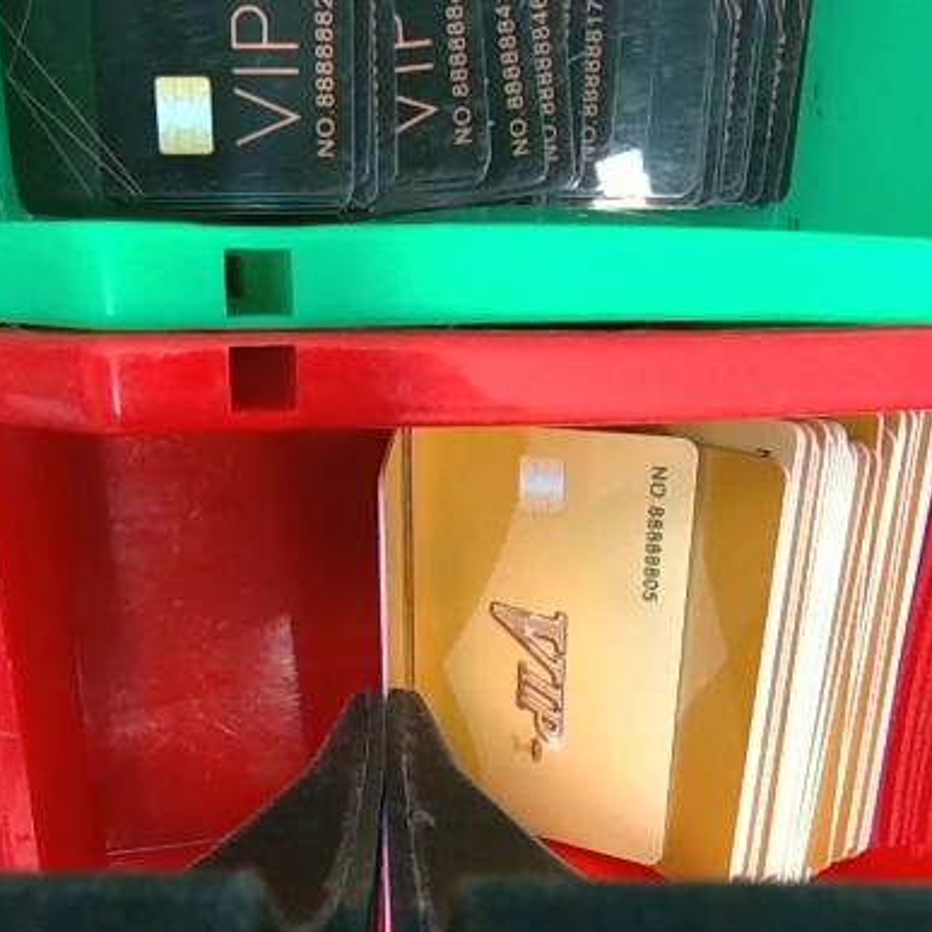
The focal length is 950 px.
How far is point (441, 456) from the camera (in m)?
0.17
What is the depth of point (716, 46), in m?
0.16
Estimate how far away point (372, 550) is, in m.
0.19
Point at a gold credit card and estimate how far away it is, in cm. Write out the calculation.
Position in the image: (535, 552)
Opposite edges: (389, 629), (682, 651)
Apparent size = √((682 - 389)² + (651 - 629)²) = 294 px
True size ≈ 5.3 cm
Depth = focal length · true size / apparent size = 950 · 5.3 / 294 = 17.1 cm
